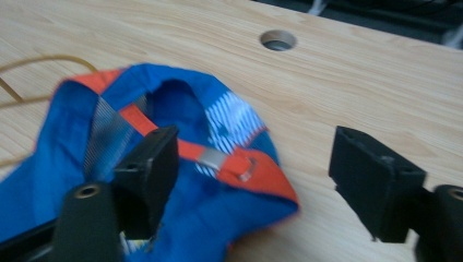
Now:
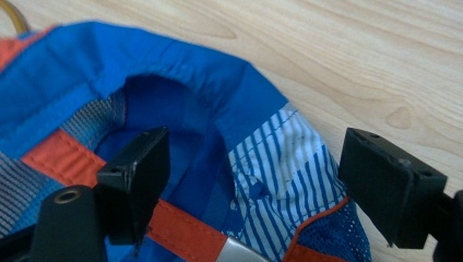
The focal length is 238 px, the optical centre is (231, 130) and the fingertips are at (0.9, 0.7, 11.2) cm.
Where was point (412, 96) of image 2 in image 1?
[304, 99]
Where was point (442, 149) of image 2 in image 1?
[320, 121]
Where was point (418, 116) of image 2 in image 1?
[307, 108]
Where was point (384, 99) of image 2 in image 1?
[290, 101]
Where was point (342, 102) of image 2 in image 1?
[268, 102]
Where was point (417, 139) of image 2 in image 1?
[307, 118]
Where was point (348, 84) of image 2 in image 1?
[272, 95]
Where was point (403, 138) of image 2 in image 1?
[299, 117]
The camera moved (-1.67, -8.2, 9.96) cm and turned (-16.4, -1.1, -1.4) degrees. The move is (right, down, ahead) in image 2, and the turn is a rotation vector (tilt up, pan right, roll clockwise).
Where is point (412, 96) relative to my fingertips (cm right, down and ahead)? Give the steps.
Match in image 1: (304, 99)
Lens distortion: small
With the camera's turn undone = (304, 99) rotated by (16.4, 1.1, 1.4) degrees = (317, 27)
Disparity in x = 317 - 412 = -95 px
Pixels from centre = 317 - 231 = 86 px
Depth = (focal length * move right - pixels from centre * move ahead) / disparity = (238 * (-1.67) - 86 * 9.96) / (-95) = (-397.46 - 856.56) / (-95) = -1254.02 / (-95) = 13.2 cm
Right of the camera ≈ 10.2 cm
Down from the camera ≈ -1.9 cm
Offset = (right, down, depth) - fingertips = (10.2, -1.9, 13.2) - (0.9, 0.7, 11.2) = (9.3, -2.6, 2.0) cm
Would the fingertips close on that exact spot? no
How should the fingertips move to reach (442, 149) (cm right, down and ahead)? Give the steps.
Match in image 1: (320, 121)
Lens distortion: small
With the camera's turn undone = (320, 121) rotated by (16.4, 1.1, 1.4) degrees = (331, 52)
Disparity in x = 331 - 442 = -111 px
Pixels from centre = 331 - 231 = 100 px
Depth = (focal length * move right - pixels from centre * move ahead) / disparity = (238 * (-1.67) - 100 * 9.96) / (-111) = (-397.46 - 996) / (-111) = -1393.46 / (-111) = 12.6 cm
Right of the camera = (x - centre x) * depth / focal length = (442 - 231) * 12.6 / 238 = 11.2 cm
Down from the camera = (y - centre y) * depth / focal length = (149 - 130) * 12.6 / 238 = 1.0 cm
Offset = (right, down, depth) - fingertips = (11.2, 1.0, 12.6) - (0.9, 0.7, 11.2) = (10.3, 0.3, 1.4) cm
Would the fingertips close on that exact spot? no
